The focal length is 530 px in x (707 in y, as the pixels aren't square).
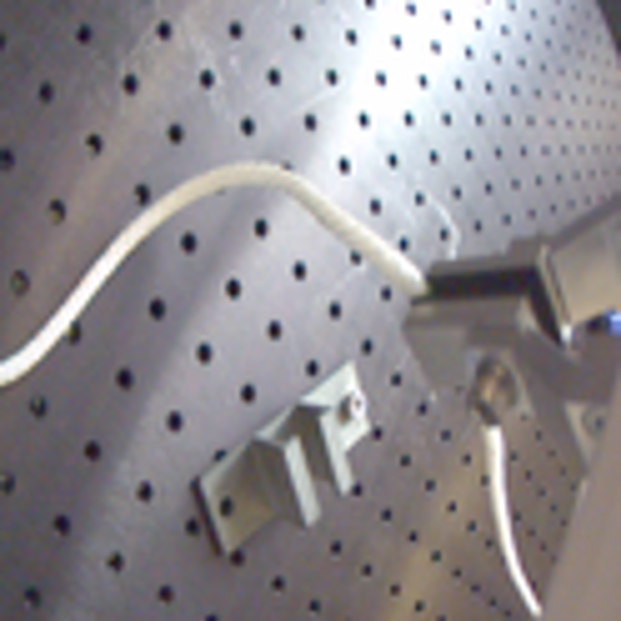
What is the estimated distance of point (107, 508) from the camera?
18.9 centimetres

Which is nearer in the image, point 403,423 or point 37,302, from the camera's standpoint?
point 37,302

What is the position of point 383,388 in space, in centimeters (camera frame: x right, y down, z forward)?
(3.8, 3.0, 27.0)

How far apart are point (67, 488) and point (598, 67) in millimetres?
510

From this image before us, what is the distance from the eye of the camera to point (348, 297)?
257 millimetres

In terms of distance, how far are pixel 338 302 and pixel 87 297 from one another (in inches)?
4.81

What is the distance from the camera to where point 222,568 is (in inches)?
8.53

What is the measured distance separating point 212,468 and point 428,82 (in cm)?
20.3

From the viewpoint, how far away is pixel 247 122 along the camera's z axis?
232 mm

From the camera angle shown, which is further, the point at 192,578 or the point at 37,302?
the point at 192,578

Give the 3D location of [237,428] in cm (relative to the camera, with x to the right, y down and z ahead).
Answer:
(-3.1, 3.8, 22.2)

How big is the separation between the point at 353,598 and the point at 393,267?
168mm

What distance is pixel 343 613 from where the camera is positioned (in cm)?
25.4

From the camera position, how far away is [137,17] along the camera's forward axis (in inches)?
7.75

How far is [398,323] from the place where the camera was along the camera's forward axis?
27.7 cm

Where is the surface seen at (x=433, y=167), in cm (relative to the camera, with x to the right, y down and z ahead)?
(7.1, -6.2, 29.5)

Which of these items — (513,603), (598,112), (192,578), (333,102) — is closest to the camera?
(192,578)

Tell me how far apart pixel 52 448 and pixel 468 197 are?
25.3 cm

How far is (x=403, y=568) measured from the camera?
0.914 ft

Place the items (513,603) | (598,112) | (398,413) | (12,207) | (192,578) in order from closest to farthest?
(12,207) → (192,578) → (398,413) → (513,603) → (598,112)

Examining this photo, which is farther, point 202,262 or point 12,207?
point 202,262

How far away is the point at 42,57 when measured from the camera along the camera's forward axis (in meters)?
0.17

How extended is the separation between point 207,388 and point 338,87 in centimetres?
12.8
